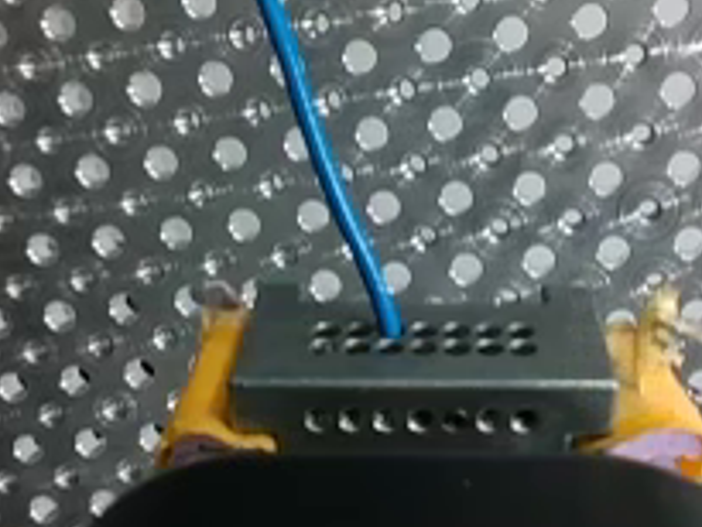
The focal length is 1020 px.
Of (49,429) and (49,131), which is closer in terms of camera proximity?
(49,131)

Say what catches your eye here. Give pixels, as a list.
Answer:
- blue cable (309, 121)
- black connector (416, 364)

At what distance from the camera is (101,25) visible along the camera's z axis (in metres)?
0.283

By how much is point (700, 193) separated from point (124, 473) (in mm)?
187

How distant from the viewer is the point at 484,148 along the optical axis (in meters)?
0.270

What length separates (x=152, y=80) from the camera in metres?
0.283

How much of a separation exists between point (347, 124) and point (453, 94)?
30mm

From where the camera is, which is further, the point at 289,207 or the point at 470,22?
the point at 289,207

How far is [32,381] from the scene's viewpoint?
1.024 feet

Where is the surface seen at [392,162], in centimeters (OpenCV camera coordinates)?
(1.1, -2.7, 27.6)

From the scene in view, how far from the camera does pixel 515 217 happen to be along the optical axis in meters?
0.273

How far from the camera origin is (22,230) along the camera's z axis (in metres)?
0.301

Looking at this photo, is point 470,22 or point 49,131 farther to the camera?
point 49,131

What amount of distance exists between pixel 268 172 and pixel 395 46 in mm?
49

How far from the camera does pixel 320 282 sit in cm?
28.8

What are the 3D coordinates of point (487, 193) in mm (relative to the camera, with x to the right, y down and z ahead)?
(37, -19, 273)

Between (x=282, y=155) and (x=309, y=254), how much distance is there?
1.12 inches

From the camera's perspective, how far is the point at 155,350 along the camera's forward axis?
0.302 meters
